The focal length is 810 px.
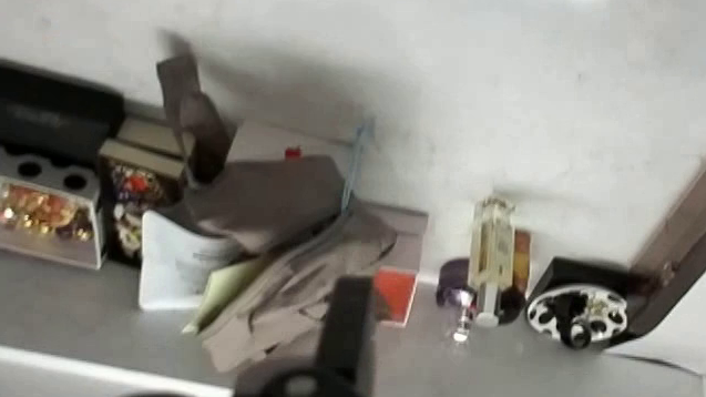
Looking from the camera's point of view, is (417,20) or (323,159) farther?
(323,159)

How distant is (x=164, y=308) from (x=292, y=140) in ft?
0.681

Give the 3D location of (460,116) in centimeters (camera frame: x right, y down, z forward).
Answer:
(8.4, -6.3, 63.0)

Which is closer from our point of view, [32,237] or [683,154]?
[683,154]

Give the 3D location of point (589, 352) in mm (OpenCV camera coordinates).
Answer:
(240, 156, 804)

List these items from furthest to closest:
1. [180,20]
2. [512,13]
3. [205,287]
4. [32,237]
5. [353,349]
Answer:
1. [32,237]
2. [205,287]
3. [180,20]
4. [512,13]
5. [353,349]

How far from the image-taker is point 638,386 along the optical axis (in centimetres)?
79.0

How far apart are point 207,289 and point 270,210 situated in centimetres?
8.5

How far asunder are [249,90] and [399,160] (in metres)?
0.135

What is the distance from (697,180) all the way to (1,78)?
1.810 feet

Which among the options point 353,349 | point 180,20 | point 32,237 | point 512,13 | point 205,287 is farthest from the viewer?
point 32,237

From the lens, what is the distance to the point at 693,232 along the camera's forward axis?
0.630m

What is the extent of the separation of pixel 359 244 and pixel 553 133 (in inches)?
7.03

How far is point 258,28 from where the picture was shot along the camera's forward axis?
1.944 ft

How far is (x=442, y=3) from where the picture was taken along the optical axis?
546 millimetres

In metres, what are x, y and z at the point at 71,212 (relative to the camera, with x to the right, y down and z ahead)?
(-0.236, 0.012, 0.720)

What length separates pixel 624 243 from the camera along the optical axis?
2.369ft

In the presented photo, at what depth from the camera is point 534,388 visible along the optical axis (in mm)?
773

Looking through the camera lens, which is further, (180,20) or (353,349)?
(180,20)

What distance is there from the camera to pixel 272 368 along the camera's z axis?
745mm

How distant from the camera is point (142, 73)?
0.651 m

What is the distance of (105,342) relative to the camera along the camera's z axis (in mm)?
738

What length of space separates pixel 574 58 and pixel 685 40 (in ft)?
0.247
